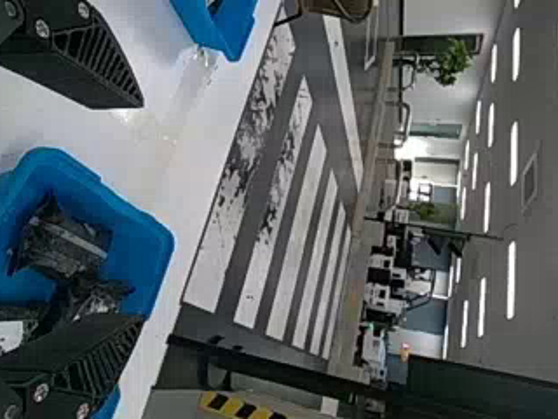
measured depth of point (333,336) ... 6.54 metres
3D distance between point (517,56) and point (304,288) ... 6.71 metres
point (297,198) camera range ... 3.73 metres
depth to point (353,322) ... 7.13 metres
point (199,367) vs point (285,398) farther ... Point (285,398)
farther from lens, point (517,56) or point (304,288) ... Point (517,56)
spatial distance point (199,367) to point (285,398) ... 2.15 metres
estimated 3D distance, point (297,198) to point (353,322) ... 4.25 metres
